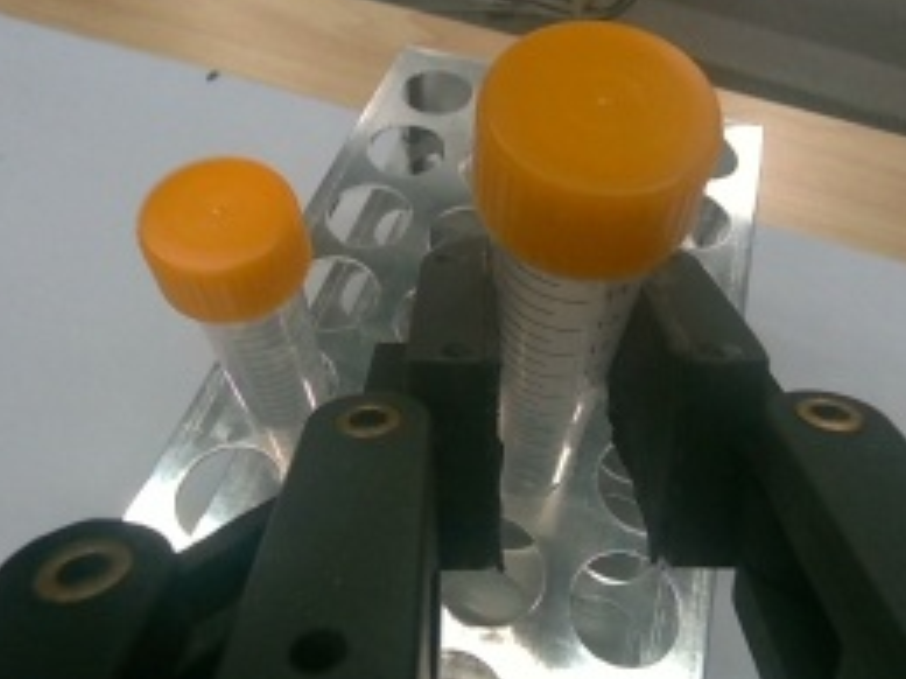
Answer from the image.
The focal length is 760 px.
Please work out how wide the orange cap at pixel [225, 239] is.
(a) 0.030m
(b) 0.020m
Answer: (b) 0.020m
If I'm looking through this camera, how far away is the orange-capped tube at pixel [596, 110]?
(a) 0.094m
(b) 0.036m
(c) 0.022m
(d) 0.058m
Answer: (d) 0.058m
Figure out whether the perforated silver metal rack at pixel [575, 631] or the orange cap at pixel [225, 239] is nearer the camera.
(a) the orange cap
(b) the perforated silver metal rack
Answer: (a) the orange cap
